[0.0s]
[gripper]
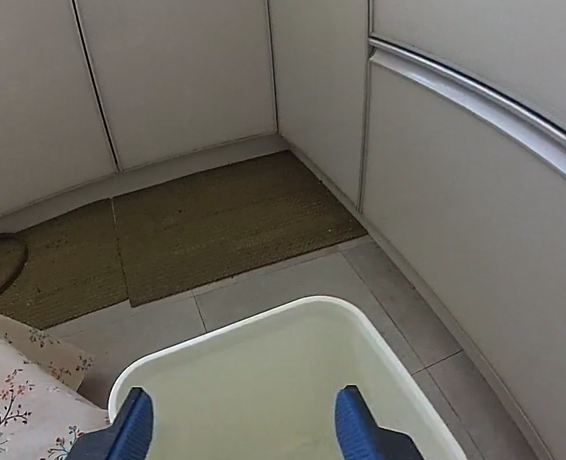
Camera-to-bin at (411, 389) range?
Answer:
roughly 28.3 centimetres
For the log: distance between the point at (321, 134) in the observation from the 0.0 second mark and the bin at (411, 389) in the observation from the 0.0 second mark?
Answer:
roughly 61.7 centimetres
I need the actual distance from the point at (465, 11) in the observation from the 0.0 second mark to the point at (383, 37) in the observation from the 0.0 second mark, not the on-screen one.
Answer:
roughly 16.4 centimetres
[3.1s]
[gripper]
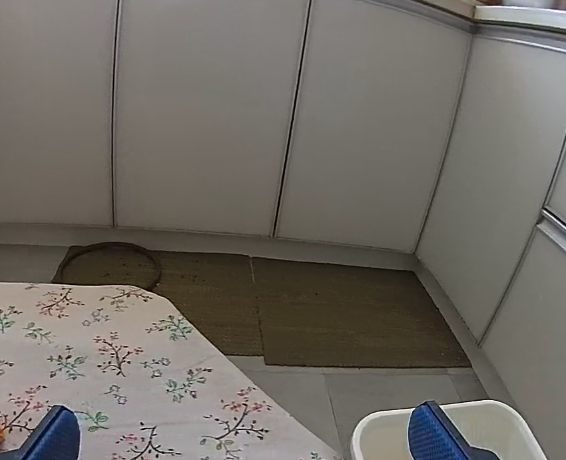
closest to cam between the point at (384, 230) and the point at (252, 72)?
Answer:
the point at (252, 72)
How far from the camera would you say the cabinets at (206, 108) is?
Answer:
roughly 87.6 centimetres
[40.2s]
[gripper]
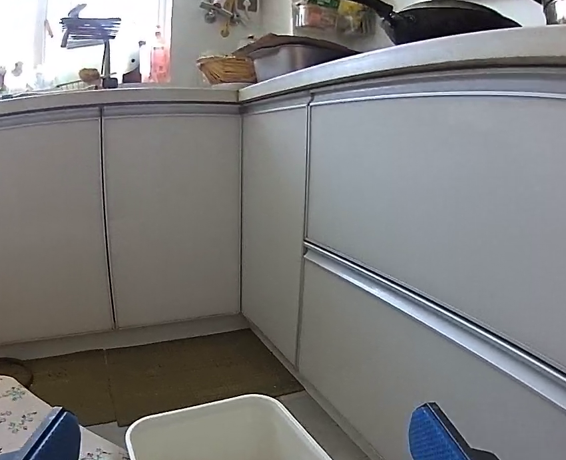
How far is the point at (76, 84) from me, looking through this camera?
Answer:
roughly 126.0 centimetres
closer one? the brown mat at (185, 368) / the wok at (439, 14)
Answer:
the wok
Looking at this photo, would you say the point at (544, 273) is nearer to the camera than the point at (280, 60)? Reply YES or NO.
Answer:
YES
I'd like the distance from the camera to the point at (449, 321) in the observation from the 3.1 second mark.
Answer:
roughly 97.1 centimetres
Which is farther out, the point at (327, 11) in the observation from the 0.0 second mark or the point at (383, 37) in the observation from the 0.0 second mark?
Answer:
the point at (327, 11) in the observation from the 0.0 second mark
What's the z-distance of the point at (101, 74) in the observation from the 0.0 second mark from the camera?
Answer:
roughly 77.1 centimetres
